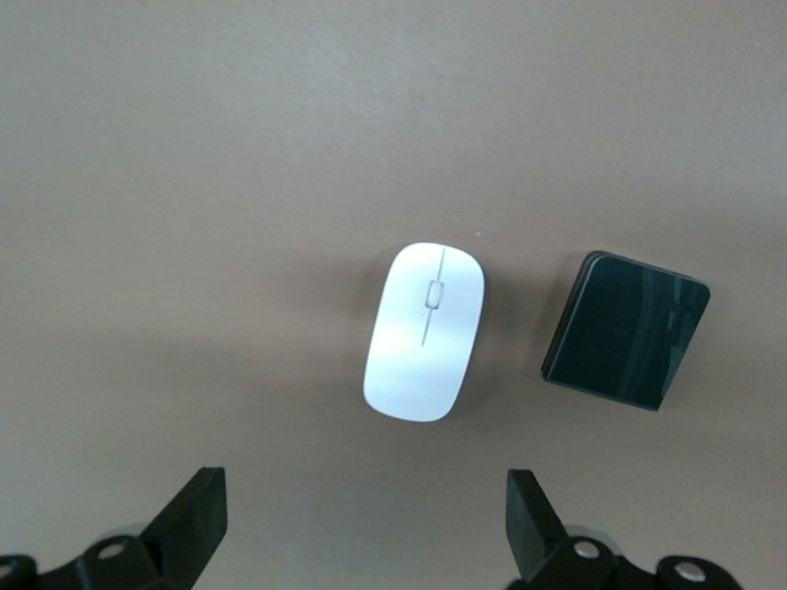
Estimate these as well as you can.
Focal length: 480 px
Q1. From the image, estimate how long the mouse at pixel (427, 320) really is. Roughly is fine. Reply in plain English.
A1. Judging from the image, the mouse at pixel (427, 320) is about 4 inches long.

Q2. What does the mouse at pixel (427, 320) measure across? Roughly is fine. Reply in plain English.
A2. From the image, the width of the mouse at pixel (427, 320) is estimated at 2 inches.

